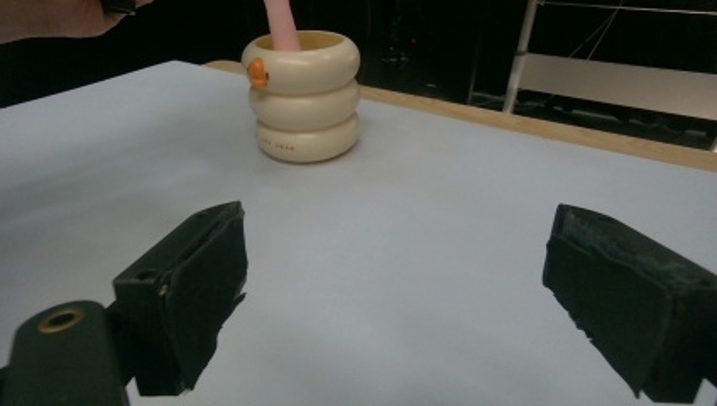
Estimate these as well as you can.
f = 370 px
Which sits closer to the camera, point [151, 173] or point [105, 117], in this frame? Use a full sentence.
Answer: In the depth comparison of point [151, 173] and point [105, 117], the closer one is point [151, 173].
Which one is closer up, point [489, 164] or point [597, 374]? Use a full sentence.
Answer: Of point [489, 164] and point [597, 374], nearest the camera position is point [597, 374].
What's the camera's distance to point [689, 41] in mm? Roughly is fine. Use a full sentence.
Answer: From where the picture was taken, point [689, 41] is about 1403 millimeters away.
